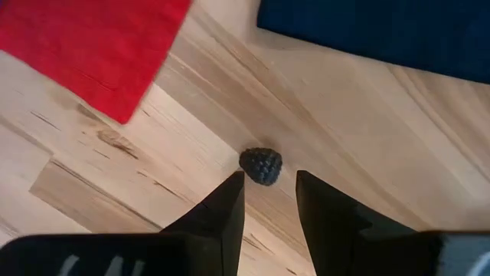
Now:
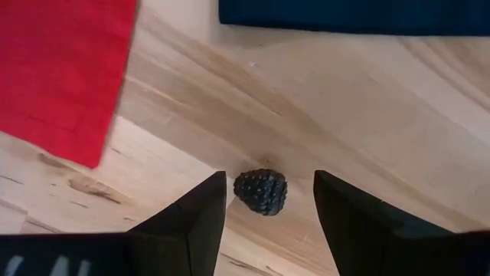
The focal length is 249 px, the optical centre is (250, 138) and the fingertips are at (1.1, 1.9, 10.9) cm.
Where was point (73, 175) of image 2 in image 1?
[103, 127]
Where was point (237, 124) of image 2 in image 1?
[252, 109]
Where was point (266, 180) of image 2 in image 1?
[267, 156]
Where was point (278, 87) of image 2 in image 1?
[289, 85]
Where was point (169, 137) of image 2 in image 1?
[193, 109]
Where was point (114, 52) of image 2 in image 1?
[163, 31]
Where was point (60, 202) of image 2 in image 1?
[85, 150]
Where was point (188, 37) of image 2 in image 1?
[227, 32]
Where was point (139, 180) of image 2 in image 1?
[159, 141]
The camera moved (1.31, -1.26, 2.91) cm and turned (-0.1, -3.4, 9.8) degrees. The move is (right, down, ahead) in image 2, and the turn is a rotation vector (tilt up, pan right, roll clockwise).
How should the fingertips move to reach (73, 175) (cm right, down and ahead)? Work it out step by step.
In image 1: (103, 127)
Lens distortion: small
Corrected for the turn = (103, 127) rotated by (0.1, 3.4, -9.8) degrees = (122, 150)
Parallax in x = 122 − 73 = 49 px
Pixels from centre = 122 − 250 = -128 px
Depth = (focal length × move right − pixels from centre × move ahead) / parallax = (249 × 1.31 − (-128) × 2.91) / 49 = (326.19 − (-372.48)) / 49 = 698.67 / 49 = 14.3 cm
Right of the camera = (x − centre x) × depth / focal length = (73 − 250) × 14.3 / 249 = -10.2 cm
Down from the camera = (y − centre y) × depth / focal length = (175 − 138) × 14.3 / 249 = 2.1 cm
From the fingertips = (right, down, depth) − fingertips = (-10.2, 2.1, 14.3) − (1.1, 1.9, 10.9) = (-11.3, 0.2, 3.4) cm
Would closing now pinch that exact spot? no
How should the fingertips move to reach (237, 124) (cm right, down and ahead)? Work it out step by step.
In image 1: (252, 109)
Lens distortion: small
Corrected for the turn = (252, 109) rotated by (0.1, 3.4, -9.8) degrees = (262, 107)
Parallax in x = 262 − 237 = 25 px
Pixels from centre = 262 − 250 = 12 px
Depth = (focal length × move right − pixels from centre × move ahead) / parallax = (249 × 1.31 − 12 × 2.91) / 25 = (326.19 − 34.92) / 25 = 291.27 / 25 = 11.7 cm
Right of the camera = (x − centre x) × depth / focal length = (237 − 250) × 11.7 / 249 = -0.6 cm
Down from the camera = (y − centre y) × depth / focal length = (124 − 138) × 11.7 / 249 = -0.7 cm
From the fingertips = (right, down, depth) − fingertips = (-0.6, -0.7, 11.7) − (1.1, 1.9, 10.9) = (-1.7, -2.6, 0.8) cm
Would closing now pinch that exact spot? no
